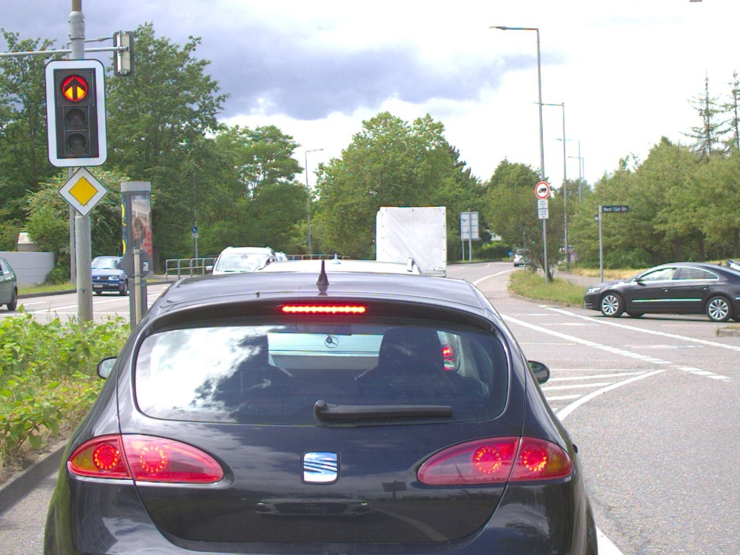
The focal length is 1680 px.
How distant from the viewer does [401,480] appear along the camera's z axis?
4818mm

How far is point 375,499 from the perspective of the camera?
481 centimetres

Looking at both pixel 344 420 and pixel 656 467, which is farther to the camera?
pixel 656 467

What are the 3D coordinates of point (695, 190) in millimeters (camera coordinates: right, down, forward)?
(15439, -4090, 80266)

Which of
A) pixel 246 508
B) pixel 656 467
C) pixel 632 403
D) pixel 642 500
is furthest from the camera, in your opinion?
pixel 632 403

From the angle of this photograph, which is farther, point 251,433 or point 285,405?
point 285,405

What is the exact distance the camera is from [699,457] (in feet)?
42.6

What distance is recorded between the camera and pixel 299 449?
4.86m

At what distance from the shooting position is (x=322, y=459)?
187 inches

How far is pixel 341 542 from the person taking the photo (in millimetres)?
4738

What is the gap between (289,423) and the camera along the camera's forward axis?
5.28 meters

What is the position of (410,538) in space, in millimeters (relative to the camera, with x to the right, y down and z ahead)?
(115, 731, 4755)

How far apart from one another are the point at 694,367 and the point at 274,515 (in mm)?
18600

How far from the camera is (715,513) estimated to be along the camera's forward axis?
10165mm

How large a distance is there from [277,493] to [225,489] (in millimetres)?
187

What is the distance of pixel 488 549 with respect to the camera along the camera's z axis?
4.85 m

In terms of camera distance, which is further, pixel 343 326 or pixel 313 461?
pixel 343 326

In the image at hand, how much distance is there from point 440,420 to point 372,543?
0.71 metres

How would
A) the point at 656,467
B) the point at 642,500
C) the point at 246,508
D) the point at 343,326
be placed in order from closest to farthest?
the point at 246,508 → the point at 343,326 → the point at 642,500 → the point at 656,467

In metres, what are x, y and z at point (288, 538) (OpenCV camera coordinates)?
(-0.23, 0.73, 4.74)

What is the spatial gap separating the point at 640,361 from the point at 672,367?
110 centimetres

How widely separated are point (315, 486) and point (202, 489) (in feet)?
1.26

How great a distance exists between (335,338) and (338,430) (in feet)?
1.02
